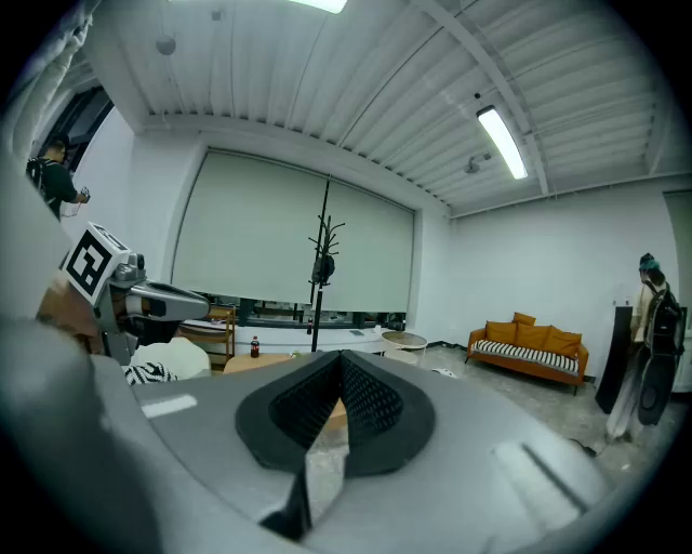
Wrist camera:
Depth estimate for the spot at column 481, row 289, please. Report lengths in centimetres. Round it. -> 243cm.
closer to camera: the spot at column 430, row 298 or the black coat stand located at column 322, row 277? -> The black coat stand located at column 322, row 277.
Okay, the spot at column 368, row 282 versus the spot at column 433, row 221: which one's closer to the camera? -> The spot at column 368, row 282.
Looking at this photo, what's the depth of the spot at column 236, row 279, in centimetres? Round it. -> 170cm.
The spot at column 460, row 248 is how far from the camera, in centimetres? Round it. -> 292cm.
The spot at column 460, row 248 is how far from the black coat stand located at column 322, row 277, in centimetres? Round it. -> 296cm.
